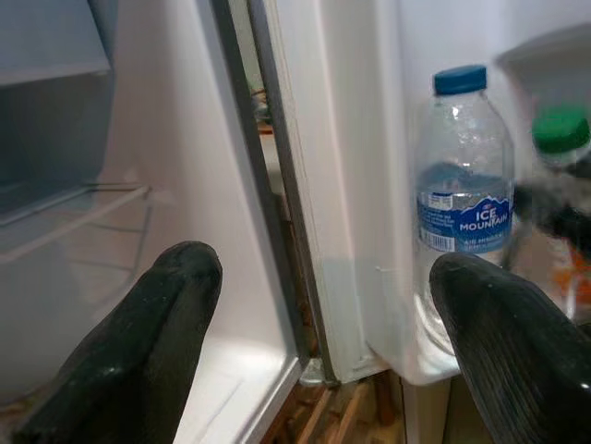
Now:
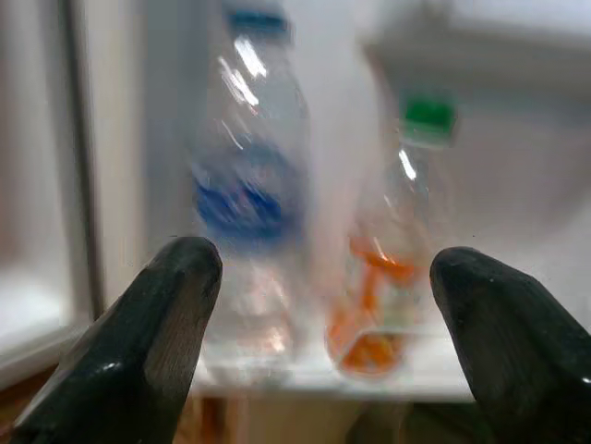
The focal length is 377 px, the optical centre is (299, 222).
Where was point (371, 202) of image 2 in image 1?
[522, 175]
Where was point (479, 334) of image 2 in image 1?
on the gripper
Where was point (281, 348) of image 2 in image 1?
hidden
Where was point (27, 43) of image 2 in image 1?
[215, 134]
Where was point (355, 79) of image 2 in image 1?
[494, 86]
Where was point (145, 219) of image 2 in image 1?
[370, 242]
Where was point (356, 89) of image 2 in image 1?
[496, 93]
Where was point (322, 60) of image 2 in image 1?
hidden
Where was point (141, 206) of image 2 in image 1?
[366, 233]
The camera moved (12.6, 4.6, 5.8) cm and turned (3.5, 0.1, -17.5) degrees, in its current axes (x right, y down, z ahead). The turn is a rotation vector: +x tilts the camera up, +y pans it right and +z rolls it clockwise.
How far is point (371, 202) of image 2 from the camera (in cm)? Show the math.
Same point in image 1: (522, 175)
Lens distortion: small
Without the rotation = (522, 175) rotated by (-3.5, -0.1, 17.5) degrees = (521, 267)
Disparity in x = 521 - 371 = 150 px
Pixels from centre = 521 - 299 = 222 px
Depth = (focal length * move right - pixels from centre * move ahead) / disparity = (377 * 12.6 - 222 * 5.8) / 150 = (4750.2 - 1287.6) / 150 = 3462.6 / 150 = 23.1 cm
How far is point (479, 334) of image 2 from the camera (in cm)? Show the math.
Same point in image 1: it moves with the camera, so can't triangulate
Estimated depth ≈ 7.8 cm
